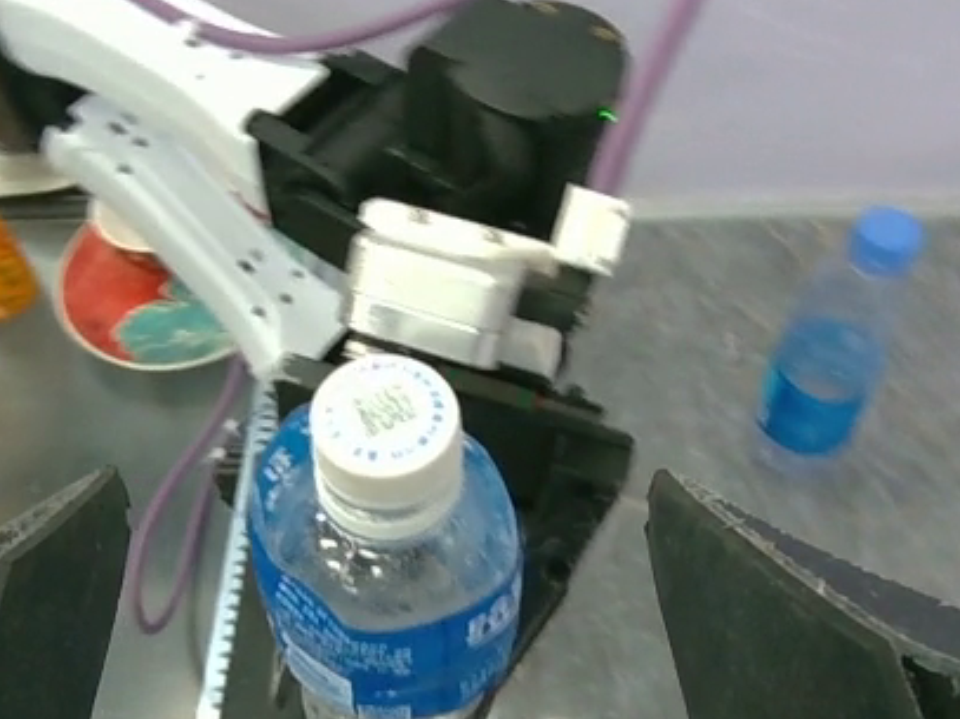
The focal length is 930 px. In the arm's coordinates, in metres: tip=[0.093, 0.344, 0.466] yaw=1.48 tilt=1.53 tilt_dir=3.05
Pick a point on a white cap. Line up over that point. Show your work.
White cap: at (385, 416)
Going straight down, the gripper lands at: (412, 648)
Error right in the picture: about -0.002 m
Error up in the picture: about 0.028 m
Picture right, in the arm's axes = (cos(yaw), sin(yaw)) = (cos(1.48), sin(1.48)) = (0.091, 0.996)
Picture up, in the arm's axes = (-sin(yaw), cos(yaw)) = (-0.996, 0.091)
Move = error right * picture right + error up * picture up = -0.002 * (0.091, 0.996) + 0.028 * (-0.996, 0.091) = (-0.028, 0.001) m
New position = tip + move = (0.093, 0.344) + (-0.028, 0.001) = (0.065, 0.345) m
Length of the move = sqrt((-0.028)^2 + 0.001^2) = 0.028 m
Lined up before moving (within 0.02 m)? 0.028 >= 0.02, so no
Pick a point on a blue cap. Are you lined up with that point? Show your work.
Blue cap: at (888, 234)
Going straight down, the gripper lands at: (412, 648)
Error right in the picture: about 0.239 m
Error up in the picture: about 0.265 m
Picture right, in the arm's axes = (cos(yaw), sin(yaw)) = (cos(1.48), sin(1.48)) = (0.091, 0.996)
Picture up, in the arm's axes = (-sin(yaw), cos(yaw)) = (-0.996, 0.091)
Move = error right * picture right + error up * picture up = 0.239 * (0.091, 0.996) + 0.265 * (-0.996, 0.091) = (-0.242, 0.262) m
New position = tip + move = (0.093, 0.344) + (-0.242, 0.262) = (-0.149, 0.606) m
Length of the move = sqrt((-0.242)^2 + 0.262^2) = 0.357 m
Lined up (within 0.02 m)? 0.357 >= 0.02, so no
